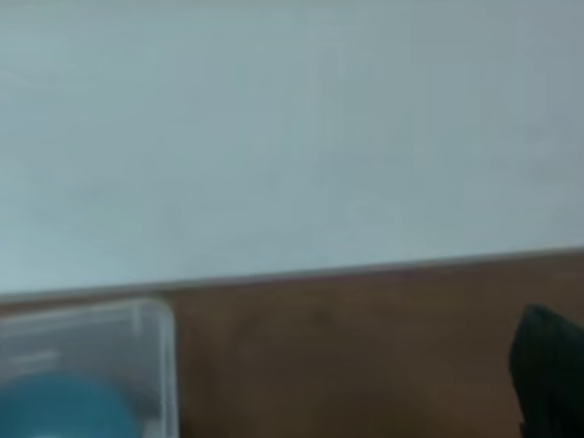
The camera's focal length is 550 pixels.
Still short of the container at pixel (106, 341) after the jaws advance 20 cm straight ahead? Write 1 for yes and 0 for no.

1

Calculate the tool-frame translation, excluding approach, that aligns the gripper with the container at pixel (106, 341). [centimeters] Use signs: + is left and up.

(11.6, -26.0)

